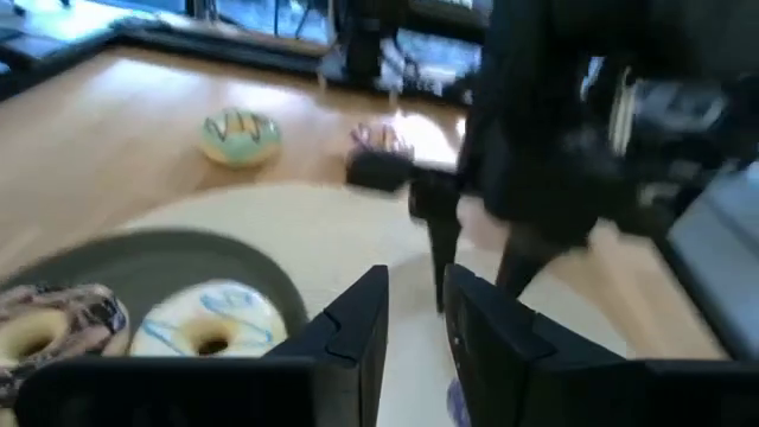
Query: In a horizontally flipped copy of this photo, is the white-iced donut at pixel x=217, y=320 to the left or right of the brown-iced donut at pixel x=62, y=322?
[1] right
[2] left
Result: 2
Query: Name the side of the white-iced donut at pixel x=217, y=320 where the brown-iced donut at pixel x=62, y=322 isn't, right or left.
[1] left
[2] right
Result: 2
